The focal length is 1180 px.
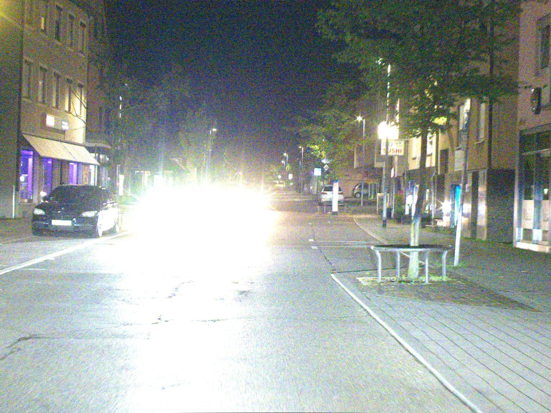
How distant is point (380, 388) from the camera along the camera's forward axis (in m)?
9.34

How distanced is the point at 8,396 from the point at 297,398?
216cm

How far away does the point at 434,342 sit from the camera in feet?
39.0

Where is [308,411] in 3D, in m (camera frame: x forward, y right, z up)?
(8.37, 0.23, -1.44)

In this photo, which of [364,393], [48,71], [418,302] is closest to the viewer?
[364,393]

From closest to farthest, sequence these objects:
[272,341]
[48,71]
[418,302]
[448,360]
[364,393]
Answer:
[364,393] < [448,360] < [272,341] < [418,302] < [48,71]

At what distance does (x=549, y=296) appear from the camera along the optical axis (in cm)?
1674

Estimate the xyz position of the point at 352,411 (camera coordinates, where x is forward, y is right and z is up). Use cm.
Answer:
(847, 55, -146)

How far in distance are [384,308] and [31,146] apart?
102 ft

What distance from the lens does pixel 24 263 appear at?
74.1ft

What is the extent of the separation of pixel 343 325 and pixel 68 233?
19772 millimetres

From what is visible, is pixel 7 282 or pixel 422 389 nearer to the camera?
pixel 422 389

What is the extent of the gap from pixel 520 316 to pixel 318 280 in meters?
6.48

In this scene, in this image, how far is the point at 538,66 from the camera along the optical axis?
29321mm

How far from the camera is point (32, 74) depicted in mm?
44060

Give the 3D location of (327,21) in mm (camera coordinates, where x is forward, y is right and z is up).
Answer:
(18827, 829, 2941)

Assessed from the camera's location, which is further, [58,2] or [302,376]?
[58,2]

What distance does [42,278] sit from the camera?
19.2 m

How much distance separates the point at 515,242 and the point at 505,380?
78.7ft

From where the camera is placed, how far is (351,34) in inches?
749

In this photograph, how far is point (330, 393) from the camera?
29.9 feet

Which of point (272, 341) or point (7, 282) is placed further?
point (7, 282)

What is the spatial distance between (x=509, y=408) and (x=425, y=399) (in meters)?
0.78
